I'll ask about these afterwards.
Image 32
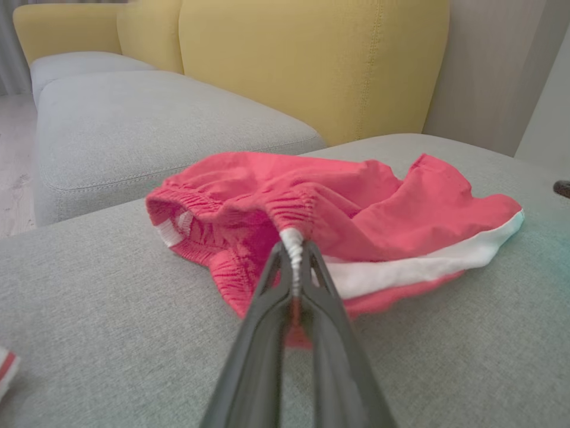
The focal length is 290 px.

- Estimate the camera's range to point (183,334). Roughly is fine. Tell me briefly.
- Looks like 0.16 m.
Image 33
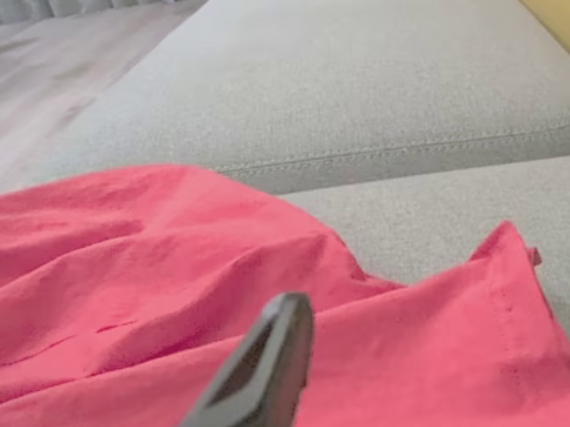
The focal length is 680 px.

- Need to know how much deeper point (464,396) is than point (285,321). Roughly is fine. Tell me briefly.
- About 0.11 m further away.
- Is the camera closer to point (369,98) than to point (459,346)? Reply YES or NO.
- NO
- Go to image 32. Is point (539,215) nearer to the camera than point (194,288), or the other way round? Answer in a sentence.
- That would be point (194,288).
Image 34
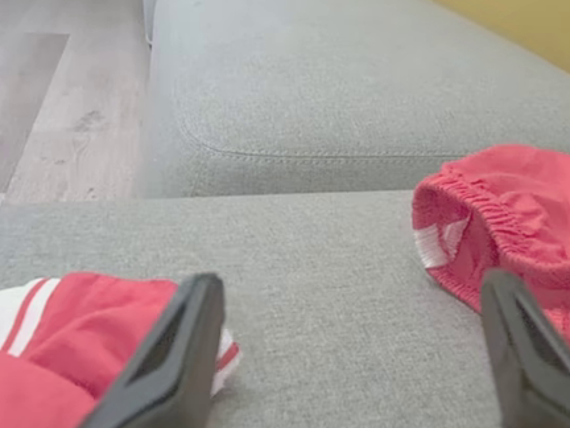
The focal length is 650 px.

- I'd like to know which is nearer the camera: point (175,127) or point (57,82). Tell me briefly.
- point (175,127)
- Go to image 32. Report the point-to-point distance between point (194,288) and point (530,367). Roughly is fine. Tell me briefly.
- Best guess: 0.21 m.
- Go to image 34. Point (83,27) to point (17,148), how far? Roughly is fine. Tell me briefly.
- Straight line: 1.06 m.
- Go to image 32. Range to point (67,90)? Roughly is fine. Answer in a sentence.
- The depth is 0.89 m.
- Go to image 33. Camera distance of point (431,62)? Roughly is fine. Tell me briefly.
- Roughly 0.65 m.
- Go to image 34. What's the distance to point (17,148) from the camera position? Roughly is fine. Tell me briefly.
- Somewhere near 1.35 m.
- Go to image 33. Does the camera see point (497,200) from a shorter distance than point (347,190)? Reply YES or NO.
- YES
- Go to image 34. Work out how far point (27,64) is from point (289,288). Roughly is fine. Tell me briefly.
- roughly 1.78 m
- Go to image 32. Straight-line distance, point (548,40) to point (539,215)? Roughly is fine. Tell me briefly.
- About 0.65 m, straight-line.
